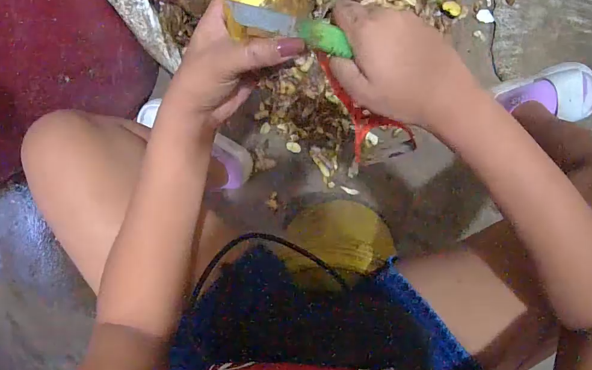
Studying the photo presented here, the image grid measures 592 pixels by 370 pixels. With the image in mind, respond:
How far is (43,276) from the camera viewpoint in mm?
906

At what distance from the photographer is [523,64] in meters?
0.608

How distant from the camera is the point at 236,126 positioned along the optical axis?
0.738 m

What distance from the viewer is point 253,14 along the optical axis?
0.727 feet

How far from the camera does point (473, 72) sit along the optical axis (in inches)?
25.30

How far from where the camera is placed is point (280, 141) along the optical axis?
0.740 metres

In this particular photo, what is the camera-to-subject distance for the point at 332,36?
240 mm

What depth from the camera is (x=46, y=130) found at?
30.1 centimetres

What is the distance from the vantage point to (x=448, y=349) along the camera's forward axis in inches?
12.40
